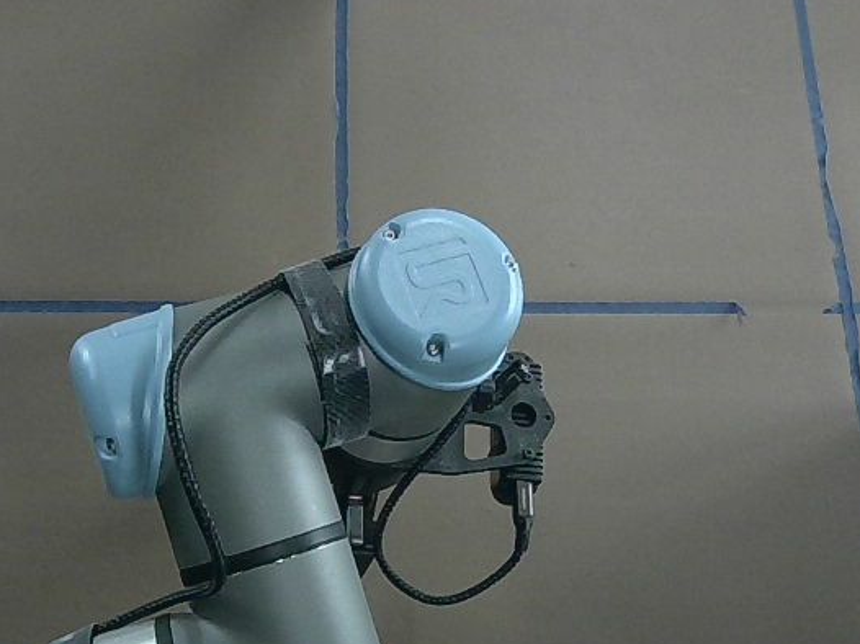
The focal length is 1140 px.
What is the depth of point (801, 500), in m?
0.850
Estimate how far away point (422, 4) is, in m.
1.005
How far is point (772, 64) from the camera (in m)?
0.985
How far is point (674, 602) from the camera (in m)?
0.821
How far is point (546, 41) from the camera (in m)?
0.991
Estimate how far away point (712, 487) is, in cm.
85.2
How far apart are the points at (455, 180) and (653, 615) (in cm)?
38.3
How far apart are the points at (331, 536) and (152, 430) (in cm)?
8.7
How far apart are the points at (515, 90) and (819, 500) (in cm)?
42.2
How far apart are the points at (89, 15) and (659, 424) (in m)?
0.599
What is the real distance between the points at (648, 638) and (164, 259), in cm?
47.0
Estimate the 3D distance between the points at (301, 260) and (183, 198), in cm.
11.3
